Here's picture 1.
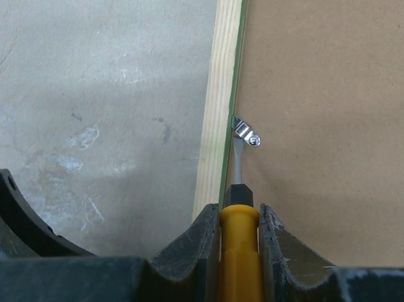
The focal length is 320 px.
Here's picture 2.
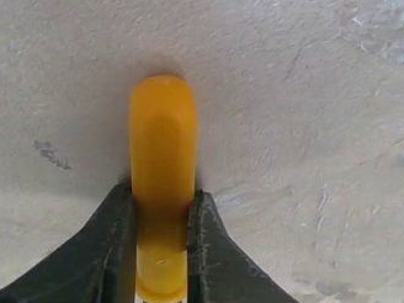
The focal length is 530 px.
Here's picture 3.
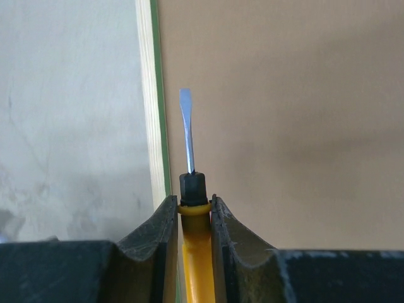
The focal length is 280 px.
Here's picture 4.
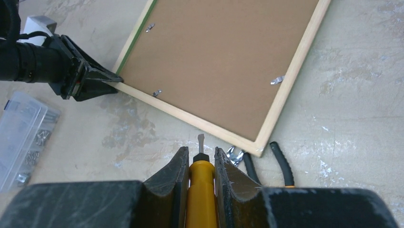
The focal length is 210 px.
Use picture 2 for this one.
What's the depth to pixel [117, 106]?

about 12.9cm

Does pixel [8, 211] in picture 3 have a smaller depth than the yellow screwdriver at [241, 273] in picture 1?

nope

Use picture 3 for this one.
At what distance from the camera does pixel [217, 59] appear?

about 21.4cm

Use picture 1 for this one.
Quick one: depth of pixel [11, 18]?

about 26.5cm

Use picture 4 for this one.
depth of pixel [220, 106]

about 31.9cm

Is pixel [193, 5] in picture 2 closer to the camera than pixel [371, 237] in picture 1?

yep

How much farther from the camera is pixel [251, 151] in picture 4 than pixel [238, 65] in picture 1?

9.6cm

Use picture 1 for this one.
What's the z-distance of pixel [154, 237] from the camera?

about 21.6cm

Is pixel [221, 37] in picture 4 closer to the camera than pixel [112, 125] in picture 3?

nope

